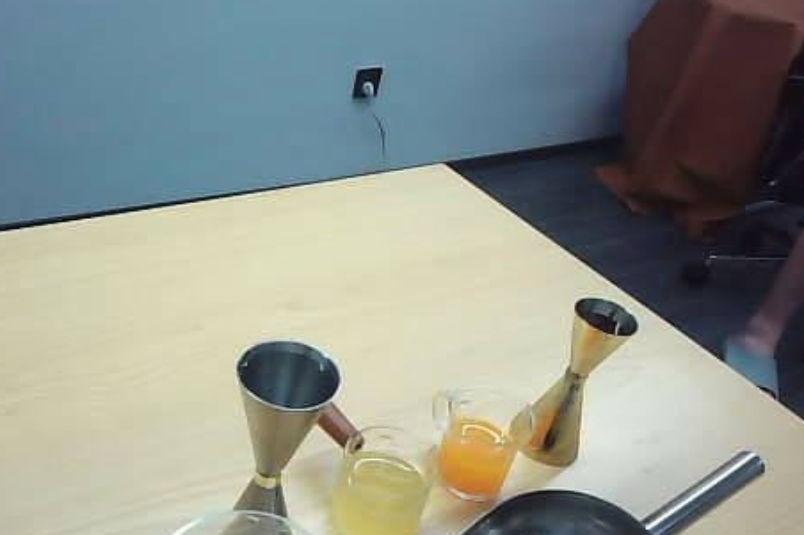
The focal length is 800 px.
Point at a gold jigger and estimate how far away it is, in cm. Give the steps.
Pixel: (603, 324)
Edges: (538, 459), (612, 303)
Size in the image = √((612 - 538)² + (459 - 303)²) = 173 px
Physical size ≈ 13.0 cm
Depth = focal length · physical size / size in the image = 800 · 13.0 / 173 = 60.1 cm
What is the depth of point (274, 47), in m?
2.095
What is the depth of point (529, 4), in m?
2.535
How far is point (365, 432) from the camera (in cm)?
54.1
